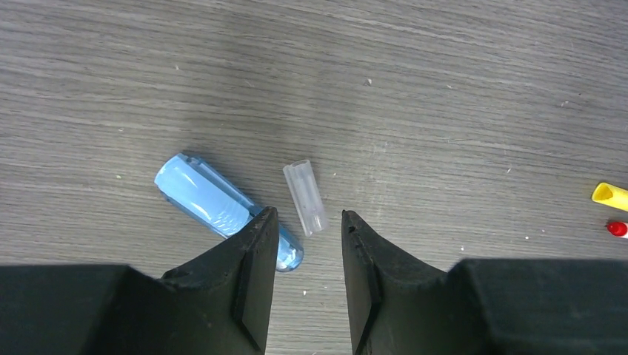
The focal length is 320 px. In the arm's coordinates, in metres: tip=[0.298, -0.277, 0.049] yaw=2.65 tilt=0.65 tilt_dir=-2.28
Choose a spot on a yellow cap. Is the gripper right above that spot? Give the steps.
Yellow cap: at (609, 195)
Where the gripper would land: (302, 201)
Gap right in the image: about 0.191 m
Gap up in the image: about -0.005 m
Image right, in the arm's axes = (cos(yaw), sin(yaw)) = (cos(2.65), sin(2.65)) = (-0.882, 0.472)
Image up, in the arm's axes = (-sin(yaw), cos(yaw)) = (-0.472, -0.882)
Move = gap right * image right + gap up * image up = 0.191 * (-0.882, 0.472) + (-0.005) * (-0.472, -0.882) = (-0.166, 0.095) m
Goal = tip + move = (0.298, -0.277) + (-0.166, 0.095) = (0.132, -0.182) m
Length of the move = sqrt((-0.166)^2 + 0.095^2) = 0.191 m
Lined up (within 0.02 m)? 0.191 >= 0.02, so no
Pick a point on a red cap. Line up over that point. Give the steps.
Red cap: at (618, 228)
Where the gripper would land: (302, 201)
Gap right in the image: about 0.205 m
Gap up in the image: about -0.029 m
Image right, in the arm's axes = (cos(yaw), sin(yaw)) = (cos(2.65), sin(2.65)) = (-0.882, 0.472)
Image up, in the arm's axes = (-sin(yaw), cos(yaw)) = (-0.472, -0.882)
Move = gap right * image right + gap up * image up = 0.205 * (-0.882, 0.472) + (-0.029) * (-0.472, -0.882) = (-0.167, 0.122) m
Goal = tip + move = (0.298, -0.277) + (-0.167, 0.122) = (0.131, -0.155) m
Length of the move = sqrt((-0.167)^2 + 0.122^2) = 0.207 m
Lined up before moving (within 0.02 m)? 0.207 >= 0.02, so no
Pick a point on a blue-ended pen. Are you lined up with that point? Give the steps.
Blue-ended pen: at (195, 188)
Where the gripper would land: (302, 201)
Gap right in the image: about -0.054 m
Gap up in the image: about 0.011 m
Image right, in the arm's axes = (cos(yaw), sin(yaw)) = (cos(2.65), sin(2.65)) = (-0.882, 0.472)
Image up, in the arm's axes = (-sin(yaw), cos(yaw)) = (-0.472, -0.882)
Move = gap right * image right + gap up * image up = -0.054 * (-0.882, 0.472) + 0.011 * (-0.472, -0.882) = (0.042, -0.035) m
Goal = tip + move = (0.298, -0.277) + (0.042, -0.035) = (0.340, -0.312) m
Length of the move = sqrt(0.042^2 + (-0.035)^2) = 0.055 m
Lined up (within 0.02 m)? 0.055 >= 0.02, so no
